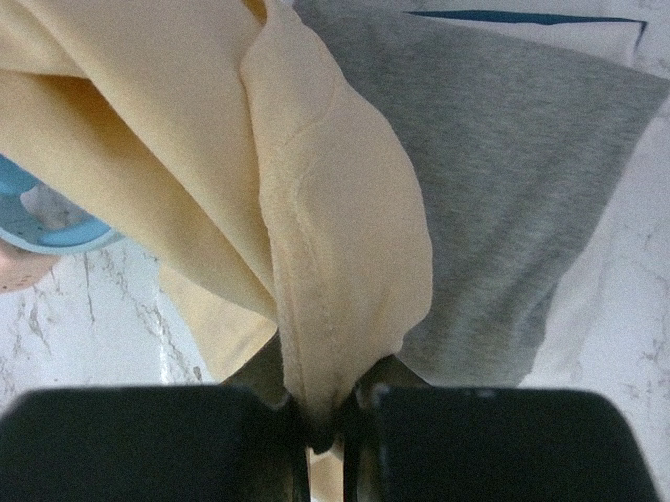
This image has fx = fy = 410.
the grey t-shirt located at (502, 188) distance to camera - 205 mm
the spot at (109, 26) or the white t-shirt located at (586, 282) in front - The spot at (109, 26)
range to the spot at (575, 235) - 194 mm
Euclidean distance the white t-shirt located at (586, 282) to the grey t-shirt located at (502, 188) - 78 mm
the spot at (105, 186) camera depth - 119 mm
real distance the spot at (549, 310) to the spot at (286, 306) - 173 mm
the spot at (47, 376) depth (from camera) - 418 mm
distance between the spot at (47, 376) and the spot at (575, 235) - 486 mm
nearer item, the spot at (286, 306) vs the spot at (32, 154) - The spot at (286, 306)
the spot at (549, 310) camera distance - 205 mm
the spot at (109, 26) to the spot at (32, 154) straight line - 48 mm
